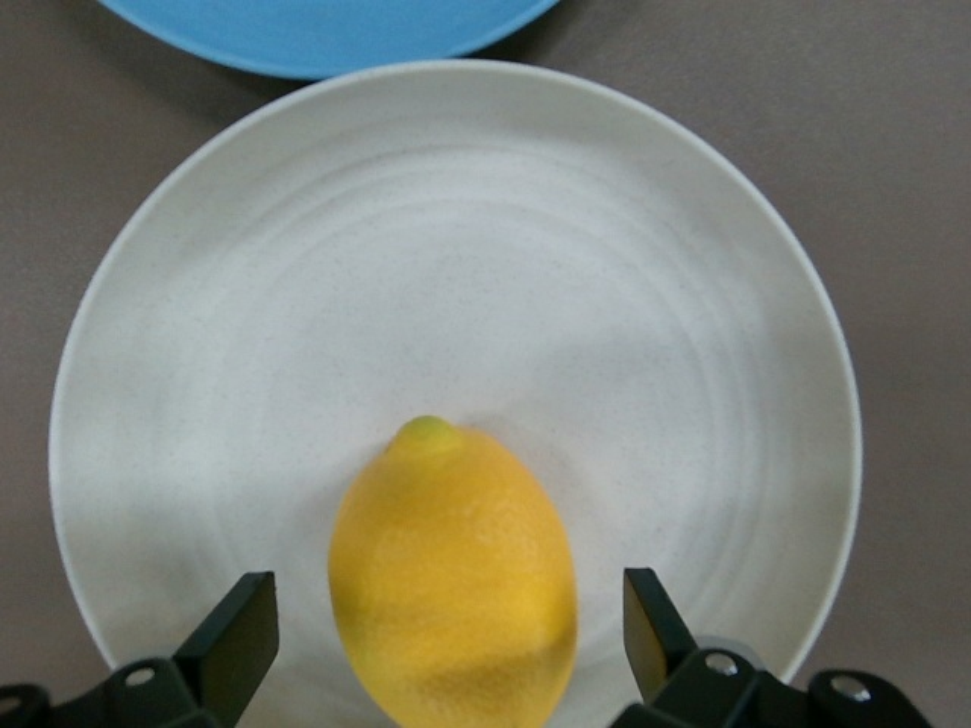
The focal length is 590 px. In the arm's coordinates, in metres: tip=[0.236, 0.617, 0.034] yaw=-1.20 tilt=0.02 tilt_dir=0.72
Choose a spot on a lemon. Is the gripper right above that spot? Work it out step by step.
Lemon: pixel (449, 564)
Going straight down, the gripper lands at: (450, 580)
Error right in the image ≈ 0.001 m
Error up in the image ≈ 0.011 m
Image right, in the arm's axes = (cos(yaw), sin(yaw)) = (cos(-1.20), sin(-1.20)) = (0.362, -0.932)
Image up, in the arm's axes = (-sin(yaw), cos(yaw)) = (0.932, 0.362)
Move = error right · image right + error up · image up = 0.001 · (0.362, -0.932) + 0.011 · (0.932, 0.362) = (0.011, 0.003) m
New position = tip + move = (0.236, 0.617) + (0.011, 0.003) = (0.247, 0.620) m
Distance to move = √(0.011² + 0.003²) = 0.011 m
Lined up (within 0.02 m)? 0.011 < 0.02, so yes
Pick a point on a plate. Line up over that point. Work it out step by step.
Plate: pixel (490, 246)
Going straight down, the gripper lands at: (450, 580)
Error right in the image ≈ 0.012 m
Error up in the image ≈ 0.095 m
Image right, in the arm's axes = (cos(yaw), sin(yaw)) = (cos(-1.20), sin(-1.20)) = (0.362, -0.932)
Image up, in the arm's axes = (-sin(yaw), cos(yaw)) = (0.932, 0.362)
Move = error right · image right + error up · image up = 0.012 · (0.362, -0.932) + 0.095 · (0.932, 0.362) = (0.093, 0.023) m
New position = tip + move = (0.236, 0.617) + (0.093, 0.023) = (0.329, 0.640) m
Distance to move = √(0.093² + 0.023²) = 0.096 m
Lined up already (within 0.02 m)? 0.096 ≥ 0.02, so no
